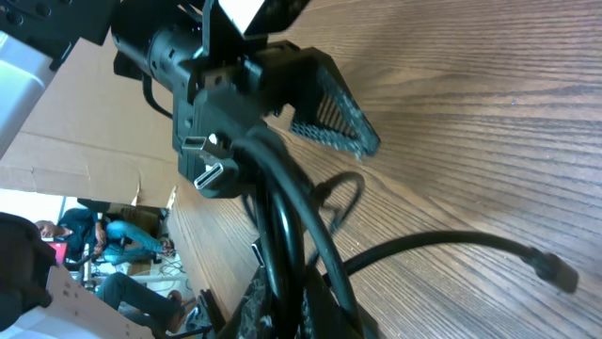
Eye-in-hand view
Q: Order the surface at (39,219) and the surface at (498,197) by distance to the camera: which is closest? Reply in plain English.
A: The surface at (498,197).
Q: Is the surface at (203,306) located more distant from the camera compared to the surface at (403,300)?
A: Yes.
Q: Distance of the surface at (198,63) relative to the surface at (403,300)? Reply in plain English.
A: My estimate is 27.5 cm.
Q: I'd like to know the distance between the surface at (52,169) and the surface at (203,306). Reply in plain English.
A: Somewhere around 54.8 cm.
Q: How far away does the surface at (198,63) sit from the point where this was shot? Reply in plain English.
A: It's roughly 16.7 cm from the lens.
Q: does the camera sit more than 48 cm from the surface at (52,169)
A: Yes.
